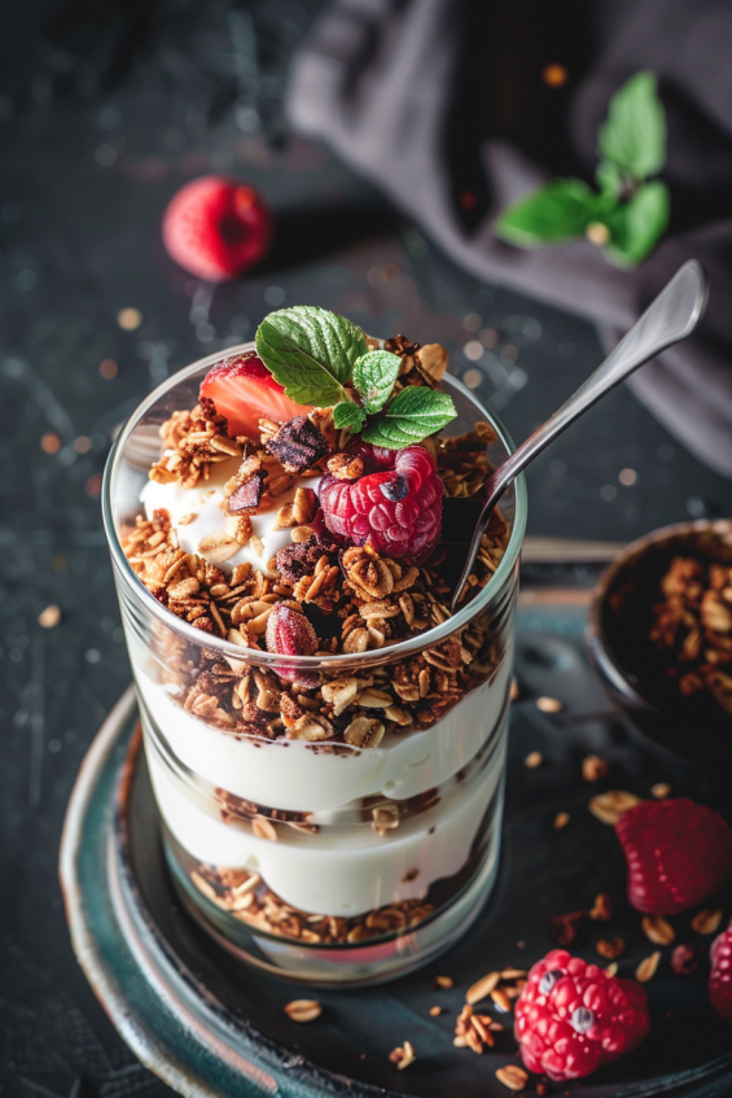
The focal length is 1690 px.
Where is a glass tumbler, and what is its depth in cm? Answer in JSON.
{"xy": [321, 800], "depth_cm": 29.8}
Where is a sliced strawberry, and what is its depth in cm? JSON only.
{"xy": [248, 394], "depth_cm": 30.9}
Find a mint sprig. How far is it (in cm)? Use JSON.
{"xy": [347, 377], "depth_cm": 30.7}
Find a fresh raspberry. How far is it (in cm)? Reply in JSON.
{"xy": [577, 1016], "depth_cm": 32.7}
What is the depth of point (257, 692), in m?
0.283
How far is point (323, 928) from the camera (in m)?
0.335
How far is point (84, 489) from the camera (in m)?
0.455
